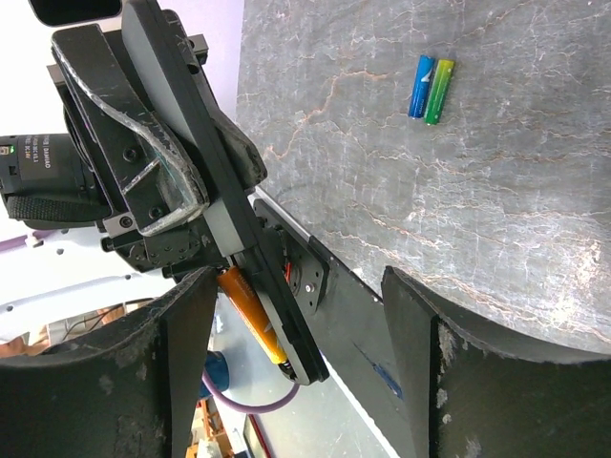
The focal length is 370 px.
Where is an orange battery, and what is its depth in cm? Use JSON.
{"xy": [232, 281], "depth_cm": 14.4}
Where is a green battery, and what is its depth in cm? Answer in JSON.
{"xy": [444, 69], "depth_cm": 25.0}
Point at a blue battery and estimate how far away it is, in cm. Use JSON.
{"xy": [427, 62], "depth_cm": 26.2}
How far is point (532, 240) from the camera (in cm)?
21.8
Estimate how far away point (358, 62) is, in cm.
33.9
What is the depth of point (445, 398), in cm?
8.5
